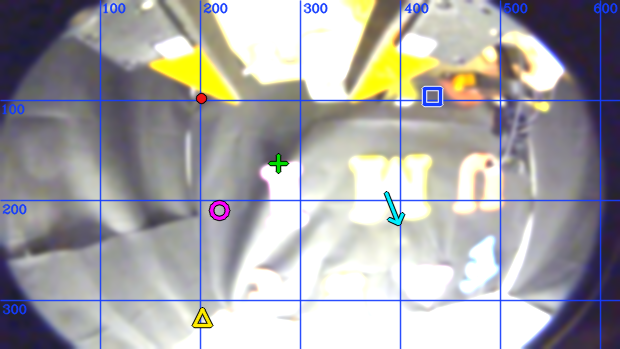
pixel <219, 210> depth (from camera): 89.7 cm.
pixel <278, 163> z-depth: 86.3 cm.
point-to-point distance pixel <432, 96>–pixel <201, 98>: 101.4 cm.
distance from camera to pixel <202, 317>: 74.9 cm.
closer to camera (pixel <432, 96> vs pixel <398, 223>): Pixel <432, 96>.
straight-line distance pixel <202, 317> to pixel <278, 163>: 106.5 cm.
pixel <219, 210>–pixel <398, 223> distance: 83.0 cm.
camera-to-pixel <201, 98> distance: 87.9 cm.
